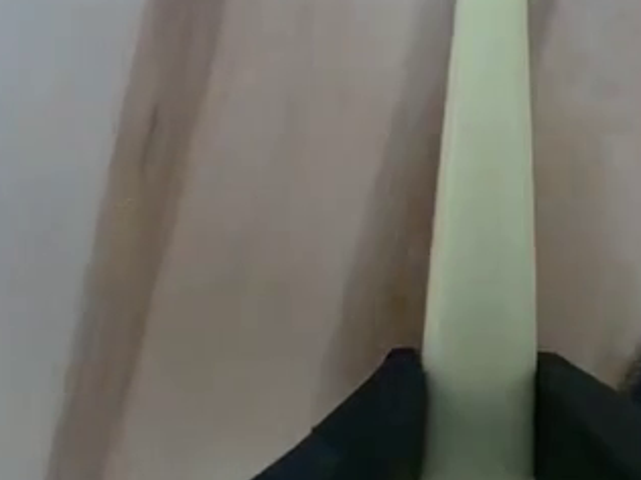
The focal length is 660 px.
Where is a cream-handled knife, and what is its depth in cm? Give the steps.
Location: (481, 211)
Endpoints: (428, 268), (534, 274)
Size in the image = sqrt((534 - 428)^2 + (274 - 268)^2) = 106 px
Actual size ≈ 1.6 cm
Distance = focal length * actual size / size in the image = 660 * 1.6 / 106 = 10.0 cm
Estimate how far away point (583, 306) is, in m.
0.109
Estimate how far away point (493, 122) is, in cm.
10.0
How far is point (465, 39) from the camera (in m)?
0.100
